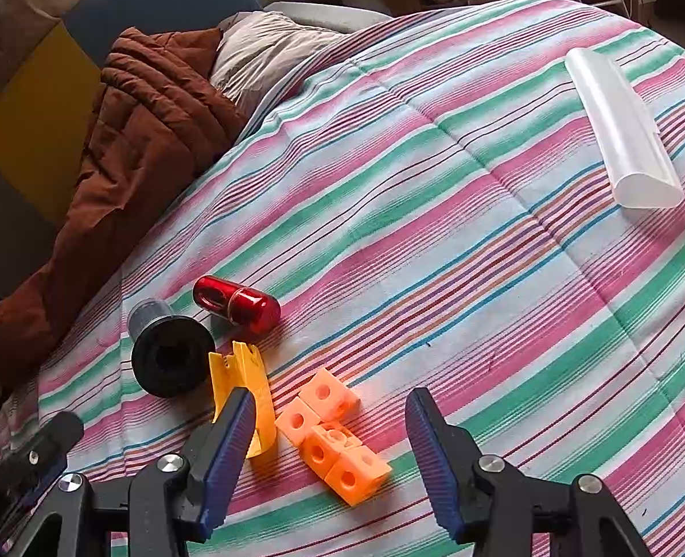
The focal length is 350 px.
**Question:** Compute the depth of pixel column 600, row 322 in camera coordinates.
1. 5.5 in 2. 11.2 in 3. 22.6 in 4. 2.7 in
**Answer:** 1

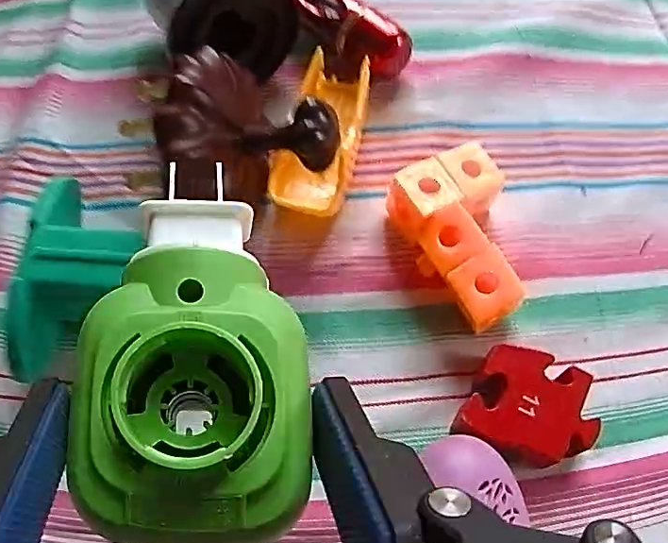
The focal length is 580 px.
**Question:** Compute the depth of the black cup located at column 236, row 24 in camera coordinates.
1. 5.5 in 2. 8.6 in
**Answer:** 2

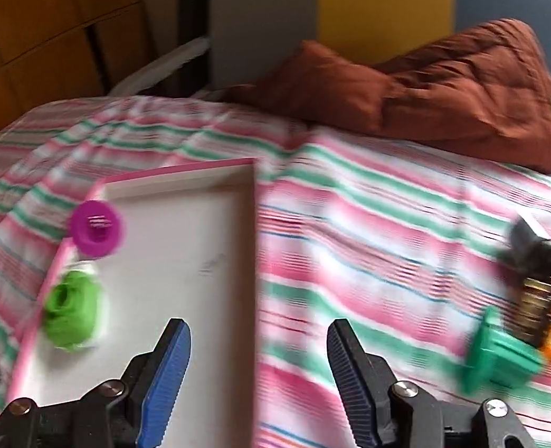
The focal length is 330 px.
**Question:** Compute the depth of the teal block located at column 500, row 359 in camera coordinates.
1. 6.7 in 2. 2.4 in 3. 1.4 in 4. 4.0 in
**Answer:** 1

